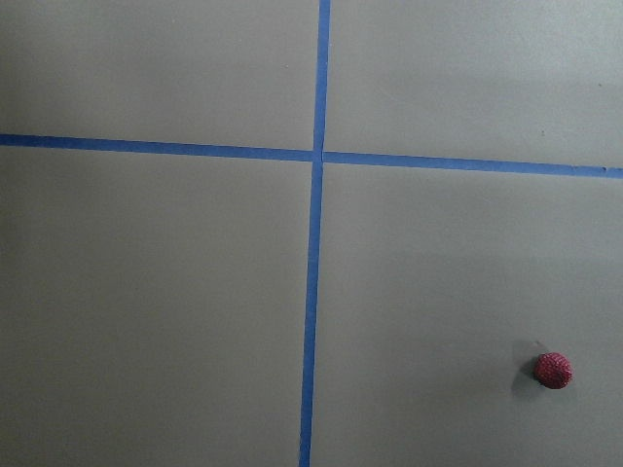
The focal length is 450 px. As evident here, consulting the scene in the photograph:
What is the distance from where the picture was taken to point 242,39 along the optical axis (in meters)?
0.40

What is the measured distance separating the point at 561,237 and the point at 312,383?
10.25 inches

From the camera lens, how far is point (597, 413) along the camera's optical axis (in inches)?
16.17

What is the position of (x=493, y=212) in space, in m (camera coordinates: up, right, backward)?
(0.021, 0.163, -0.409)

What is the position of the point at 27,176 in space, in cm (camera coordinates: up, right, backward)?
(5.1, -24.5, -38.8)

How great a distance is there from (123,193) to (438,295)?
291 millimetres

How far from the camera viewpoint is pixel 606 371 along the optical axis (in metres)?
0.41

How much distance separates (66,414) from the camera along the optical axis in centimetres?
38.7

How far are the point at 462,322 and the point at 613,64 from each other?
0.28 metres

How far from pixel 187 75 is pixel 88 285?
0.20 meters

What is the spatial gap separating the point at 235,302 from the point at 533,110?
0.32 metres

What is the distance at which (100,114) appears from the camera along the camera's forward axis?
39.3cm

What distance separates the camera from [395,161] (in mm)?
406

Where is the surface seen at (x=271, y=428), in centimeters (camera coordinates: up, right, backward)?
(-16.8, -3.6, -39.5)

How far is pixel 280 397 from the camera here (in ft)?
1.30

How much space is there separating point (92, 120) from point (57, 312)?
0.17m

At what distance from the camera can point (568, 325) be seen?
1.348 ft

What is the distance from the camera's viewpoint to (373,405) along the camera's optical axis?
1.314 ft
